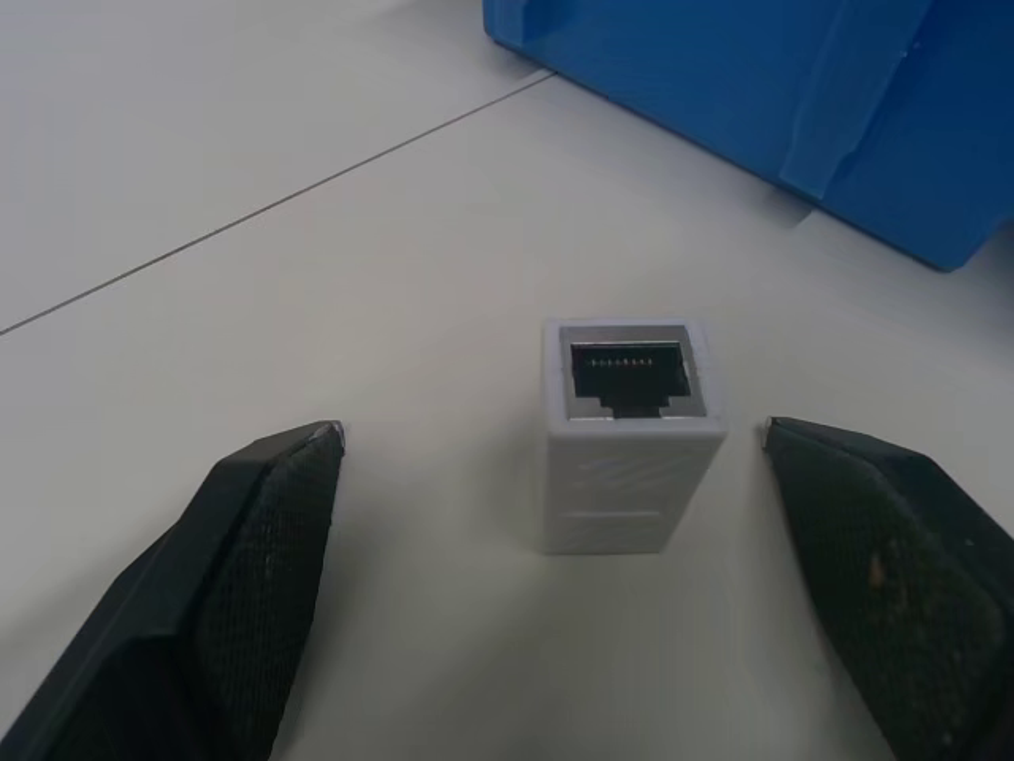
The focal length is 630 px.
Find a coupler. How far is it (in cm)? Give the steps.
Position in the image: (631, 432)
Edge pixels: (545, 436), (724, 436)
Apparent span = 724 - 545 = 179 px
Real span ≈ 2.0 cm
Distance = focal length · real span / apparent span = 630 · 2.0 / 179 = 7.0 cm
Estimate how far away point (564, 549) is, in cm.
9.2
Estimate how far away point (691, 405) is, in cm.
7.4
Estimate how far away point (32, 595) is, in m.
0.090
